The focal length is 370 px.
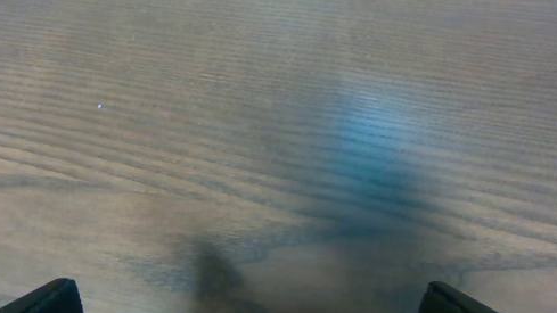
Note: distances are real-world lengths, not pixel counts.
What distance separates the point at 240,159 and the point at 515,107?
159mm

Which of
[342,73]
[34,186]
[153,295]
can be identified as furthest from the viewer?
[342,73]

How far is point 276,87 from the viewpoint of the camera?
226mm

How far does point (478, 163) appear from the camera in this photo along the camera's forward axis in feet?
0.671

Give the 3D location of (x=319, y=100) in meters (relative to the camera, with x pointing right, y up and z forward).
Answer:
(0.023, 0.033, 0.222)

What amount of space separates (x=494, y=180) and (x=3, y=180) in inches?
10.46

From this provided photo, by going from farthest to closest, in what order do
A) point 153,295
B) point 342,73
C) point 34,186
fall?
point 342,73, point 34,186, point 153,295

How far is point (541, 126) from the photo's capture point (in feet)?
0.708

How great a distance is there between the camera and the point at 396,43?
0.798 feet

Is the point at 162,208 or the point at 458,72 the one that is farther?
the point at 458,72

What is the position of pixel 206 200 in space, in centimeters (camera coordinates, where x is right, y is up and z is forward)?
(-3.8, -2.3, 19.1)

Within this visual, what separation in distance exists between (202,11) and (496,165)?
0.204m

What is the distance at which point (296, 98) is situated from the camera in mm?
222

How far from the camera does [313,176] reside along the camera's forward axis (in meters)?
0.199

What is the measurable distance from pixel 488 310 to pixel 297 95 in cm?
16.4

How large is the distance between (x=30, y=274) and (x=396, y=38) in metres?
0.251

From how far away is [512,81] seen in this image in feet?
0.756

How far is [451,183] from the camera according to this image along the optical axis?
7.82 inches

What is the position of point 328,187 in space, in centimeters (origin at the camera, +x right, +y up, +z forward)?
(2.6, -1.6, 19.6)

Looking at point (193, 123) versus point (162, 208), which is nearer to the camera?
point (162, 208)

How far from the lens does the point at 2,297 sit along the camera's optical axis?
165mm

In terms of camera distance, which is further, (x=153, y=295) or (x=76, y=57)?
(x=76, y=57)

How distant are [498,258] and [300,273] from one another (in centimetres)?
9.4
